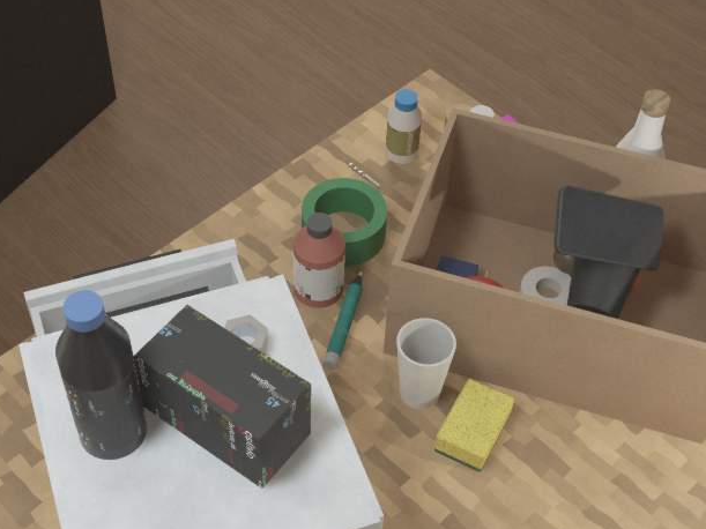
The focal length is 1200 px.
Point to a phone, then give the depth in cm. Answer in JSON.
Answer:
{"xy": [608, 229], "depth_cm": 135.2}

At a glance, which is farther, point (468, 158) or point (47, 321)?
point (468, 158)

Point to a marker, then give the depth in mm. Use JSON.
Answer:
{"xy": [343, 323], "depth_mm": 1441}

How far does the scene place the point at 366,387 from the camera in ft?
4.62

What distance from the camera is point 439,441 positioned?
1.33m

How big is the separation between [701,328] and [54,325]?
30.35 inches

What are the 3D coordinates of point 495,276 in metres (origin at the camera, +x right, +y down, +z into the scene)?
(0.179, 0.015, 1.514)

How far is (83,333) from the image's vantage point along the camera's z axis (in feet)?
2.96

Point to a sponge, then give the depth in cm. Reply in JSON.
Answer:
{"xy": [474, 425], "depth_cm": 133.9}

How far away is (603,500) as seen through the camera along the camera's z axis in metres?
1.32

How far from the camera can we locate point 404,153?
1620mm

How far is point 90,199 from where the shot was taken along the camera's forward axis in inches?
94.22

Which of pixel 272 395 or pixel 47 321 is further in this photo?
pixel 47 321

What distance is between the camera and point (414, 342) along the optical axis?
4.487 feet

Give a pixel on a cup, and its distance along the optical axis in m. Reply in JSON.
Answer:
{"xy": [423, 348], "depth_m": 1.378}

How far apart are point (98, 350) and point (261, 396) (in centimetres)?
13.9

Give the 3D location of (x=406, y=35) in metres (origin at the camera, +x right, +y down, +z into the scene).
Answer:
(0.121, -0.524, 2.735)

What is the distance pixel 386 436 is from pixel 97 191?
48.35 inches

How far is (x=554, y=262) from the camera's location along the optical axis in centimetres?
153.1

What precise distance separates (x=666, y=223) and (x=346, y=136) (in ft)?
1.49
